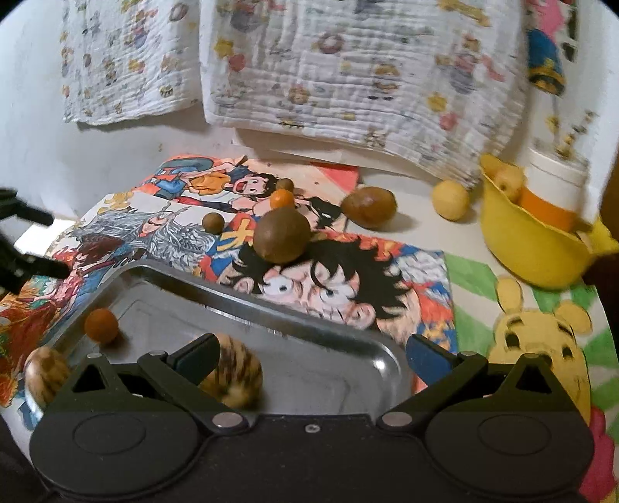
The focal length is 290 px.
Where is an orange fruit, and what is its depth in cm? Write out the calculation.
Pixel: (282, 198)
Endpoints: (269, 199), (294, 197)
Size in pixels = sqrt((294 - 269)^2 + (199 - 197)^2) = 25 px
True size: about 3.2 cm
Depth = focal length * true size / size in pixels = 290 * 3.2 / 25 = 37.1 cm
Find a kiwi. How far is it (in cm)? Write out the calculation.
Pixel: (282, 233)
Endpoints: (263, 258), (300, 213)
Size in pixels = sqrt((300 - 263)^2 + (258 - 213)^2) = 58 px
True size: about 5.9 cm
Depth = focal length * true size / size in pixels = 290 * 5.9 / 58 = 29.5 cm
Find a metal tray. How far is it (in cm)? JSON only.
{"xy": [319, 365], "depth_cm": 21.5}
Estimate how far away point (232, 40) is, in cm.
29.5
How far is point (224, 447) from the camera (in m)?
0.045
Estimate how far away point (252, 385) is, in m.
0.168
